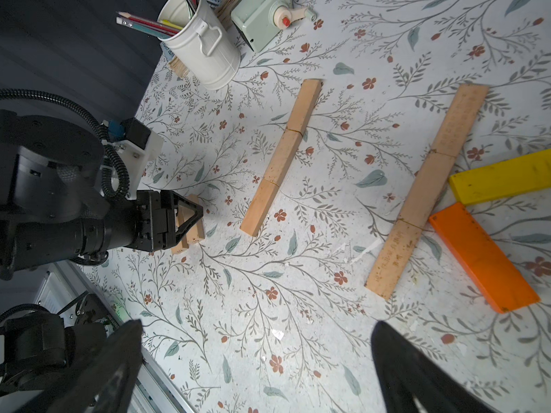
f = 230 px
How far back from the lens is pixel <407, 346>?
8.1 centimeters.

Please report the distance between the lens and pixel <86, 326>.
It's 36.5 centimeters away.

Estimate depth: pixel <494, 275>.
It's about 21.5 centimeters away.

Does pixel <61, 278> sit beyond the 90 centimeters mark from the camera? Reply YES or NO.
NO

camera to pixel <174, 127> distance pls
About 46.6 centimeters.

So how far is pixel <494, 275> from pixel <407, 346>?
19.7 centimeters

